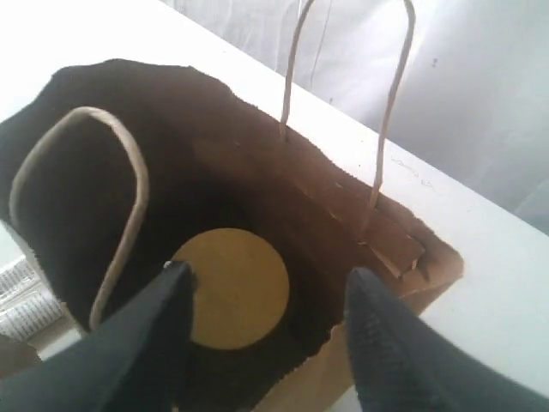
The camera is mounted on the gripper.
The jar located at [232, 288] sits 19.4 cm from the gripper's fingertips.
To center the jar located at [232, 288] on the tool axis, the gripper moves 2.7 cm to the left and 10.5 cm down.
